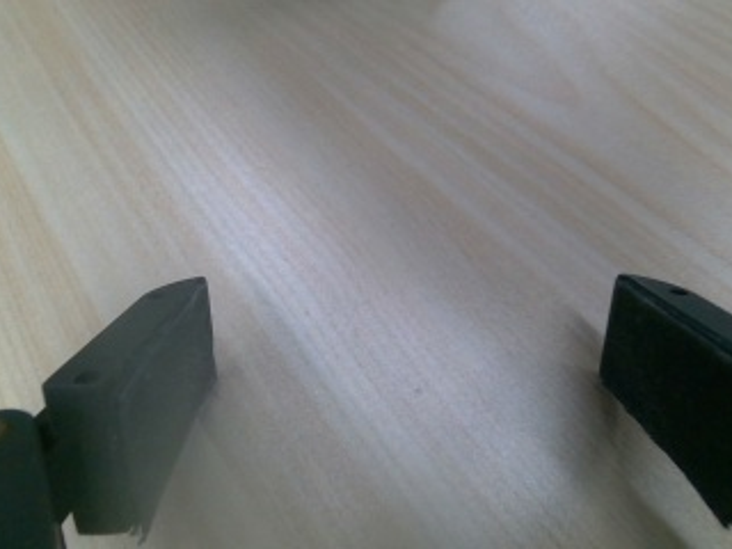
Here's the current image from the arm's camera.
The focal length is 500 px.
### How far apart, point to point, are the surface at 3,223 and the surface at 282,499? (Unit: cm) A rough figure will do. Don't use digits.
ten centimetres

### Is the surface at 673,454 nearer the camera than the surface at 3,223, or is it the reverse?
the surface at 673,454

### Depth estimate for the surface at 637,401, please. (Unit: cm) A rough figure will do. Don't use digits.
eight centimetres

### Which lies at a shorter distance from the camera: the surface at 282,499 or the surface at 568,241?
the surface at 282,499

